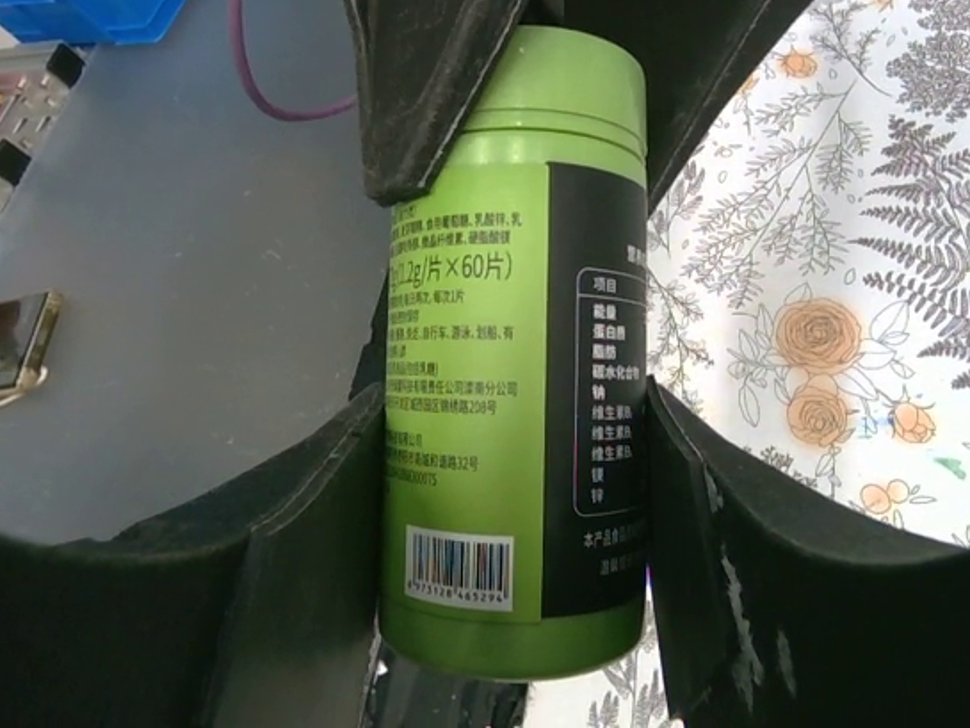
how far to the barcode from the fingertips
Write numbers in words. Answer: forty-seven millimetres
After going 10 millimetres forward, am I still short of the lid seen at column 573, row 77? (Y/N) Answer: Y
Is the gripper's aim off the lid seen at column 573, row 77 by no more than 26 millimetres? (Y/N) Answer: N
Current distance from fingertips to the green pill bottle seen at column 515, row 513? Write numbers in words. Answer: forty-three millimetres
